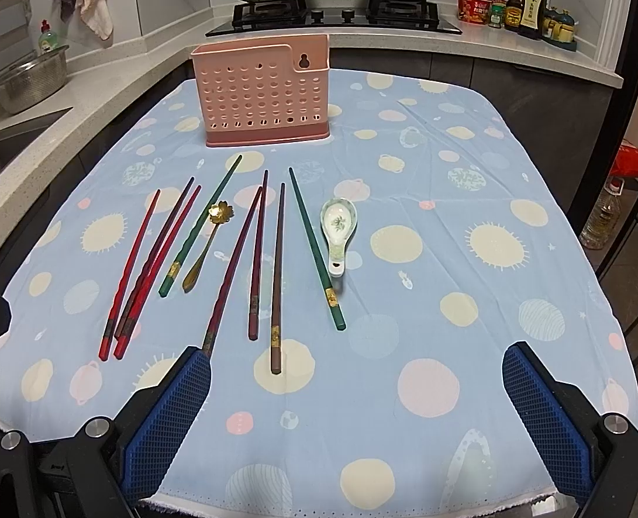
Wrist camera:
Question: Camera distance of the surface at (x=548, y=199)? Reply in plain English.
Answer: The distance between the lens and the surface at (x=548, y=199) is 39.7 cm.

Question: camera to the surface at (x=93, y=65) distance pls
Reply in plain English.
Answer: Looking through the camera, the surface at (x=93, y=65) is about 84.7 cm away.

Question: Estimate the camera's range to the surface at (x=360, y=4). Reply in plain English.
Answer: The scene depth at the surface at (x=360, y=4) is 117.1 cm.

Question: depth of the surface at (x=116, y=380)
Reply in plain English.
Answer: The z-distance from the camera to the surface at (x=116, y=380) is 25.3 cm.

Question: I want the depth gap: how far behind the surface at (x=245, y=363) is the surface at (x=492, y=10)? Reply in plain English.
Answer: In this image, the surface at (x=492, y=10) is behind the surface at (x=245, y=363) by roughly 71.7 cm.

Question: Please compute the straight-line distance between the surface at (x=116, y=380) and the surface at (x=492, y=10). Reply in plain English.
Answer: The segment joining the surface at (x=116, y=380) and the surface at (x=492, y=10) has a length of 147.1 cm.

